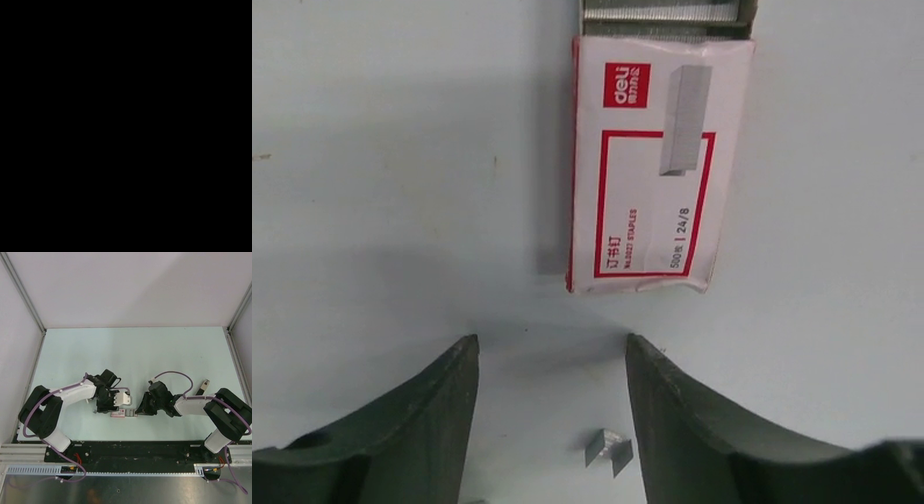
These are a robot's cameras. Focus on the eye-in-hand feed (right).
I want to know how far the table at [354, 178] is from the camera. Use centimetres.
Close to 11.2 centimetres.

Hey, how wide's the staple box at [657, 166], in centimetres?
Best guess: 3.5 centimetres.

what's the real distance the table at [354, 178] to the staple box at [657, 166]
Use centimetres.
Estimated: 7.4 centimetres.

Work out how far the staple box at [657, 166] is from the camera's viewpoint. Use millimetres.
The depth is 97 millimetres.

